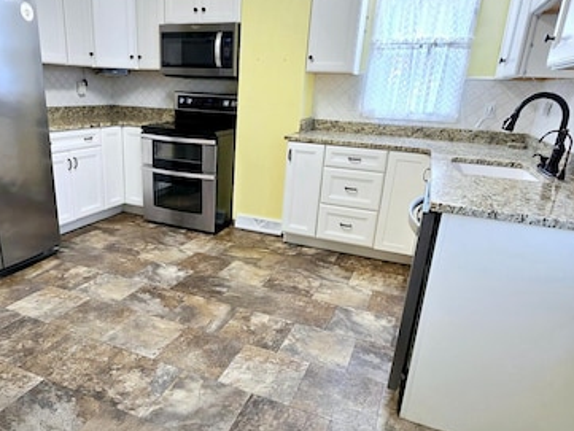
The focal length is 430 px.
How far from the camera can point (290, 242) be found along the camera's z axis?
385cm

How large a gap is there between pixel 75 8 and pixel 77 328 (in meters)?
2.93

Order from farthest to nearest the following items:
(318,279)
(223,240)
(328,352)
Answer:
(223,240), (318,279), (328,352)

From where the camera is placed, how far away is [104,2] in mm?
3821

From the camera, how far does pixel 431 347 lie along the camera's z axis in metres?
1.78

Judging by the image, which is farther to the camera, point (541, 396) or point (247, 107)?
point (247, 107)

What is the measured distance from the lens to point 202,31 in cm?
378

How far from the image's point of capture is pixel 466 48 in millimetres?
3558

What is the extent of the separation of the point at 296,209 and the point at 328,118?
3.05ft

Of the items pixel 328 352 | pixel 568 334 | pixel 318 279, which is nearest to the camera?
pixel 568 334

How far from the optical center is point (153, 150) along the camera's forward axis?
3884 millimetres

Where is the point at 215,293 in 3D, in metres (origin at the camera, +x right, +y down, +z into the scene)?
(-0.49, 0.52, 2.79)

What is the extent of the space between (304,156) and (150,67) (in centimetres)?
183

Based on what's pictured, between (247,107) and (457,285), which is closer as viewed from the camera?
(457,285)

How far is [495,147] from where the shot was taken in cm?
352

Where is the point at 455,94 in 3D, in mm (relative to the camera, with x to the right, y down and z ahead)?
(1292, -946, 3634)

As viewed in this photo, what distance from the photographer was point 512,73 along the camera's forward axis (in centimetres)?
286

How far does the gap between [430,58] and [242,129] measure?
1.61 meters

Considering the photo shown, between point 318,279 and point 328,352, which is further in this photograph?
point 318,279

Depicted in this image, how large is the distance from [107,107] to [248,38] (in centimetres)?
190

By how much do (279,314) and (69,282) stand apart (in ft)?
4.76

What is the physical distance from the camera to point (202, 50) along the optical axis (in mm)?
3815

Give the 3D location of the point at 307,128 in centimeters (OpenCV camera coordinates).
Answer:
(15, -78, 393)
